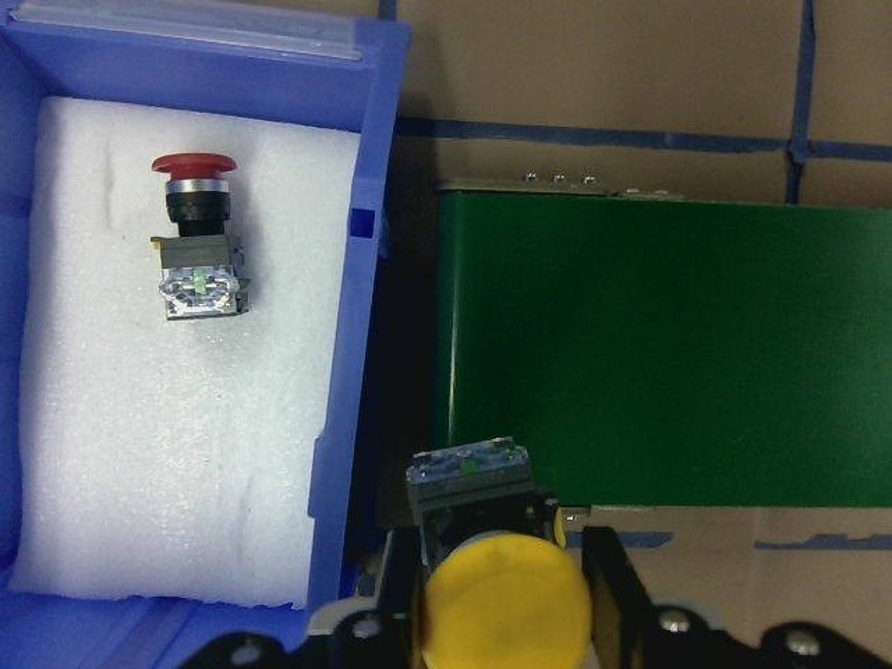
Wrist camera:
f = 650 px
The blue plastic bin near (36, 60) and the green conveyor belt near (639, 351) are 322 mm apart.
